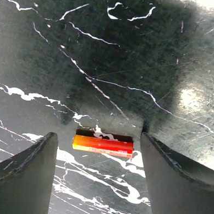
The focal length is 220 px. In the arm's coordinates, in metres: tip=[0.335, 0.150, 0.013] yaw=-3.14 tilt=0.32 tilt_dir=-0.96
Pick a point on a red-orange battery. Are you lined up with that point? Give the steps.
Red-orange battery: pixel (104, 142)
Spot straight below the gripper: (102, 132)
Gap right in the image ≈ 0.002 m
Gap up in the image ≈ -0.005 m
Image right, in the arm's axes = (cos(yaw), sin(yaw)) = (cos(-3.14), sin(-3.14)) = (-1.000, -0.002)
Image up, in the arm's axes = (-sin(yaw), cos(yaw)) = (0.002, -1.000)
Move = gap right × image right + gap up × image up = 0.002 × (-1.000, -0.002) + (-0.005) × (0.002, -1.000) = (-0.002, 0.005) m
New position = tip + move = (0.335, 0.150) + (-0.002, 0.005) = (0.333, 0.155) m
Length of the move = √((-0.002)² + 0.005²) = 0.005 m
Lined up (within 0.02 m)? 0.005 < 0.02, so yes
